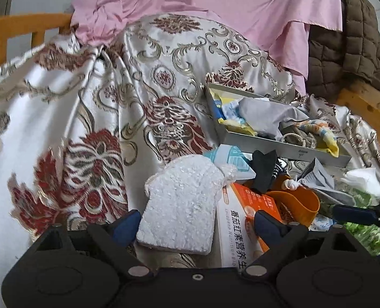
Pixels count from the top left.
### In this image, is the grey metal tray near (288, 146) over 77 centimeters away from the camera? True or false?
false

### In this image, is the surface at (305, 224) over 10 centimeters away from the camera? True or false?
true

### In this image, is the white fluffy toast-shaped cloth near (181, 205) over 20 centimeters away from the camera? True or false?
false

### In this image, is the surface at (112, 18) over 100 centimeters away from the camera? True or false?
false

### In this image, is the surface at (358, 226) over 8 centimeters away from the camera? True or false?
true

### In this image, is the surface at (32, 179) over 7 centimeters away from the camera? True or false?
true

